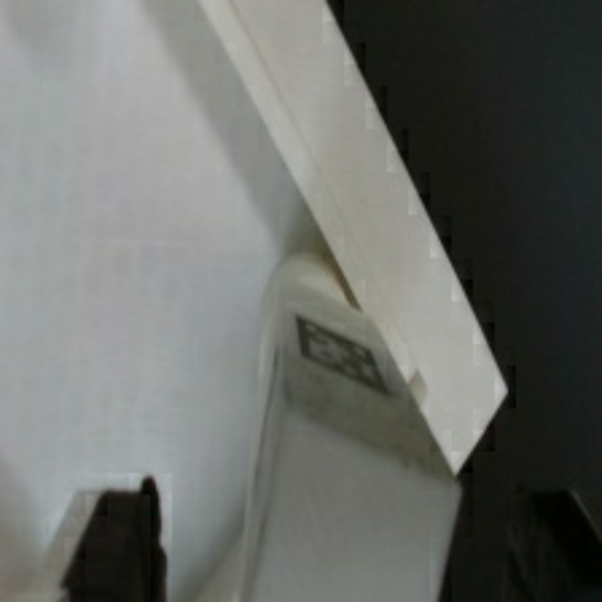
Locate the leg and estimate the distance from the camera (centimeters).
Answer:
(337, 364), 9.2 centimeters

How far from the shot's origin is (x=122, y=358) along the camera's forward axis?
16.0 cm

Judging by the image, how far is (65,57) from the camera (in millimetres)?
145

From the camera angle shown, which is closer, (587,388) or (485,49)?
(485,49)

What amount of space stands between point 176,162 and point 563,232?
15.0cm

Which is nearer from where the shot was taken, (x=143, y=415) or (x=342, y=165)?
(x=342, y=165)

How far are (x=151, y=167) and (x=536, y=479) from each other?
17.2 centimetres

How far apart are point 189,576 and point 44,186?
3.91 inches

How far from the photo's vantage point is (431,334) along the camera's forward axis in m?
0.141

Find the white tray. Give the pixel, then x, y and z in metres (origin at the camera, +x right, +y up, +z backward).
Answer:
(122, 270), at (-0.067, 0.005, -0.156)

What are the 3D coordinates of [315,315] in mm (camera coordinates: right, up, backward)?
(3, -3, -112)

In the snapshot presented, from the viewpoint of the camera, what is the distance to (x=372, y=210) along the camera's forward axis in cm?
13.4

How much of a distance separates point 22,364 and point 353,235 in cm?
12.4

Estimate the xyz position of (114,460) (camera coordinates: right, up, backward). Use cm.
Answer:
(-7.4, -3.6, -16.4)

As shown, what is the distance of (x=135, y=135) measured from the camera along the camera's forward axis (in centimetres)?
15.0

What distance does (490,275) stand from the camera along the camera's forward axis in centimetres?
16.9

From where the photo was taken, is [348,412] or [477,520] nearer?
[348,412]

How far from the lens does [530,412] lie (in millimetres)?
178

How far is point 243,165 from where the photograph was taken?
6.07 inches
